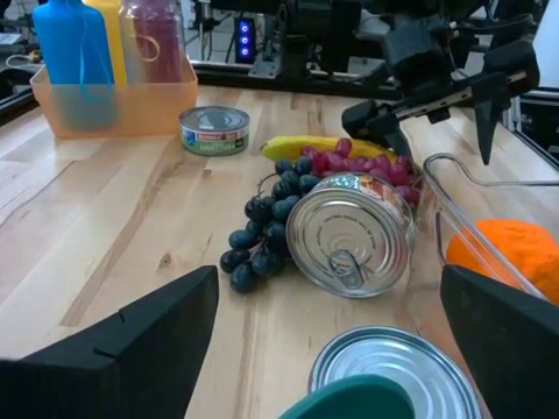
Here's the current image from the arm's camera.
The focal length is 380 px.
[request] Which way should the camera pan to push the small metal tin at (381, 350) out of the frame as quickly as possible: right or left?
A. right B. left
[reply] B
[request] Would turning the camera to the right make the small metal tin at (381, 350) drift toward the edge of the frame?
A. yes B. no
[reply] B
